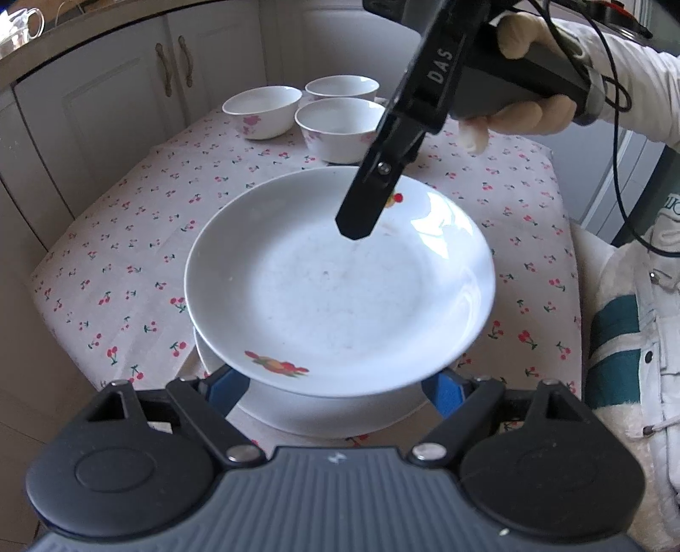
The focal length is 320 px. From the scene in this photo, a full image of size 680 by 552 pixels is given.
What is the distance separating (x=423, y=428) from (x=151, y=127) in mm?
766

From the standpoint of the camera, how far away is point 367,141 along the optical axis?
0.309 metres

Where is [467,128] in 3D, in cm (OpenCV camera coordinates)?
(7.7, -9.3, 16.0)

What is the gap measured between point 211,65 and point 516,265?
0.841m

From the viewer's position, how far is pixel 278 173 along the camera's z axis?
341 mm

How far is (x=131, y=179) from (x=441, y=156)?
426 millimetres

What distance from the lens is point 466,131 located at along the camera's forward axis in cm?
16.2

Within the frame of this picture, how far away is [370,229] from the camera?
0.145 metres

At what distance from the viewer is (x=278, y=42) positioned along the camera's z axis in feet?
2.496

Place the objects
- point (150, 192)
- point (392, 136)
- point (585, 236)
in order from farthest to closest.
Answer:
point (585, 236) > point (150, 192) > point (392, 136)

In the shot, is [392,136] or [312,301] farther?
[312,301]

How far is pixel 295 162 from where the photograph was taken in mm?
358

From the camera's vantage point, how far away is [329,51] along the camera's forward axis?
747 mm

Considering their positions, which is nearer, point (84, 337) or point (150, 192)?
point (84, 337)

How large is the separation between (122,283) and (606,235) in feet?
4.172

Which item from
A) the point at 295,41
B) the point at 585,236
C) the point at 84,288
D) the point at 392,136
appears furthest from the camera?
the point at 295,41

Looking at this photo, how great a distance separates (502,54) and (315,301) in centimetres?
17.3

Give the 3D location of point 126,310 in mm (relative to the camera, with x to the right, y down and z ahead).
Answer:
(-187, 22, 235)

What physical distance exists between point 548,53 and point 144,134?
744 millimetres

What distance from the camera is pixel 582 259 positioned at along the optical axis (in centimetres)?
37.4

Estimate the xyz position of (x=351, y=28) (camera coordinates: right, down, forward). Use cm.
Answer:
(3.9, -71.8, 66.7)

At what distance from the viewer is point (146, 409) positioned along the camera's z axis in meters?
0.083

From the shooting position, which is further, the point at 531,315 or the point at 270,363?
the point at 531,315
